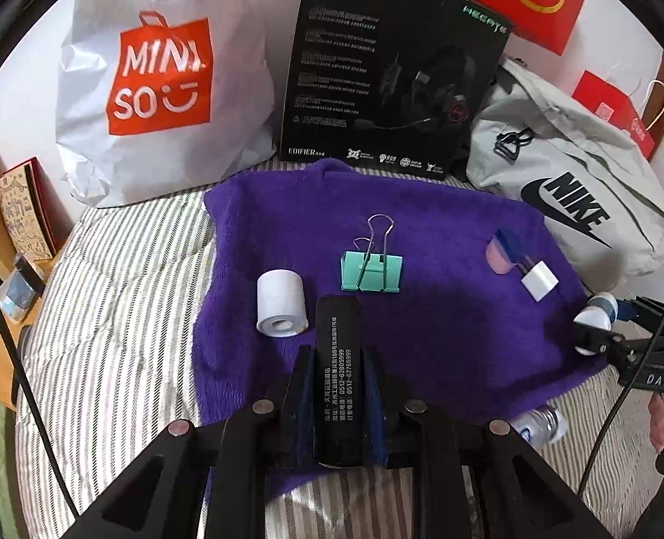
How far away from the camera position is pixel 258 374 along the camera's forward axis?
130 millimetres

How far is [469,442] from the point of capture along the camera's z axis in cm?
6.2

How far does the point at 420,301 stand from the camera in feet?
0.65

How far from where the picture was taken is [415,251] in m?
0.23

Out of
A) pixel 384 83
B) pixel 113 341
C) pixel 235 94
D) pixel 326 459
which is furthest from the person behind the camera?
pixel 384 83

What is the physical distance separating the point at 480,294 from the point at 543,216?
0.16 m

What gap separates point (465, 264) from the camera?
229 mm

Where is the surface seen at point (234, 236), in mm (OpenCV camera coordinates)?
(-63, -22, 171)

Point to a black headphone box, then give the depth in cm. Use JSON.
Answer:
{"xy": [387, 73], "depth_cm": 21.4}

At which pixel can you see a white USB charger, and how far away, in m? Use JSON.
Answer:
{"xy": [539, 281], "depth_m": 0.208}

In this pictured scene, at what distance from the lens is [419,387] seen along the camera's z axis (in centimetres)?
15.7

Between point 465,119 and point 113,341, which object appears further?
point 465,119

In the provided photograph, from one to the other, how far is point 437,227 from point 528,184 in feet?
0.49

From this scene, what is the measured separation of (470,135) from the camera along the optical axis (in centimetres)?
29.5

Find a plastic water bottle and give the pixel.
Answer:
(541, 426)

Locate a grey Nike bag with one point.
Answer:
[577,195]

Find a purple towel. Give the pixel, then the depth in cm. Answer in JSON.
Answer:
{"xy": [432, 331], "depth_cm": 18.3}

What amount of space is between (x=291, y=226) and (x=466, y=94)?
0.23 meters

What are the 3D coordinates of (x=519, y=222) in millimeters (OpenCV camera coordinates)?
(215, -58, 266)

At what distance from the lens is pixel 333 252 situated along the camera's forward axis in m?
0.21

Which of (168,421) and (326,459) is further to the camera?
(168,421)

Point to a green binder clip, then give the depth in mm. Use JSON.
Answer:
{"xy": [372, 271], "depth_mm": 190}

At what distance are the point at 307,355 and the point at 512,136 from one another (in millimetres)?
338
